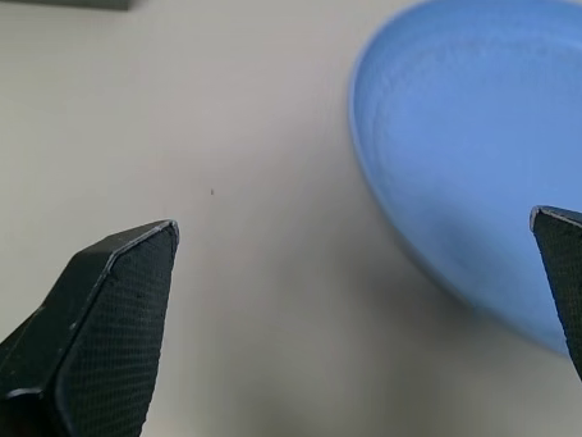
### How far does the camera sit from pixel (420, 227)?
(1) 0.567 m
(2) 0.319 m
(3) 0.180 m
3

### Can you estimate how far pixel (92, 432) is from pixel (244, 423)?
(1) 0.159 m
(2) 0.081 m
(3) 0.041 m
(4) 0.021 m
2

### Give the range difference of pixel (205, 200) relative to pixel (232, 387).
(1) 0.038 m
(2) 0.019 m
1

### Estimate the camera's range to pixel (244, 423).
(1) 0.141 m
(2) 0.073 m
1

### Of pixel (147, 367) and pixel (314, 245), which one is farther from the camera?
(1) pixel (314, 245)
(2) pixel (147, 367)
1

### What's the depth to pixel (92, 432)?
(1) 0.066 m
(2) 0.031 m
1

